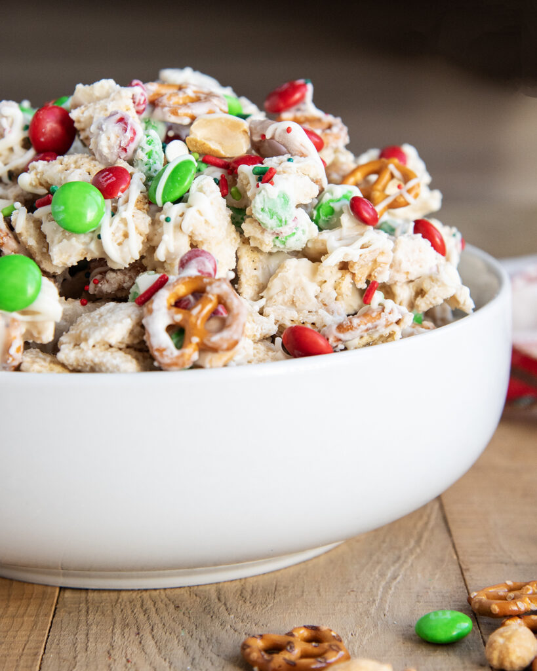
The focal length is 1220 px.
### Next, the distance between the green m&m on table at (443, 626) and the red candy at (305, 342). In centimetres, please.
8 centimetres

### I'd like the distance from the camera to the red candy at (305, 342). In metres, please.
0.30 metres

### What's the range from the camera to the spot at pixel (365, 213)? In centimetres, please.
33 centimetres

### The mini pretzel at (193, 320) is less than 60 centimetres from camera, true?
yes

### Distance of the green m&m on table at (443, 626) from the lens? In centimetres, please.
30 centimetres

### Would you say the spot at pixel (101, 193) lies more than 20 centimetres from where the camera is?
yes

